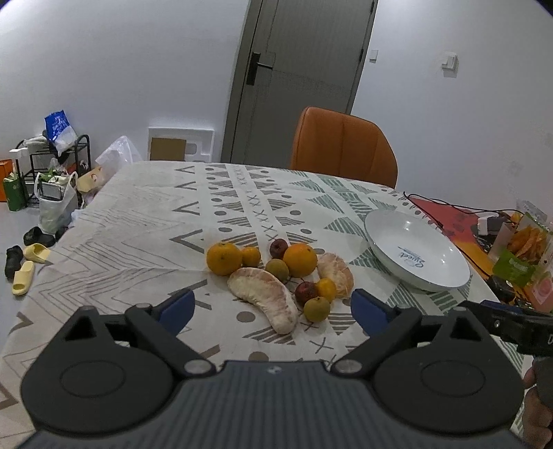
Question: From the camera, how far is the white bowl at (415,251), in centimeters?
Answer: 40.7 centimeters

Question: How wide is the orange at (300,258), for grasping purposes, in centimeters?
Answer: 3.5 centimeters

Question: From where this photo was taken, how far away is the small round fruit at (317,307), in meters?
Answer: 0.246 meters

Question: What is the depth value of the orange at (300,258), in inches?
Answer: 11.5 inches

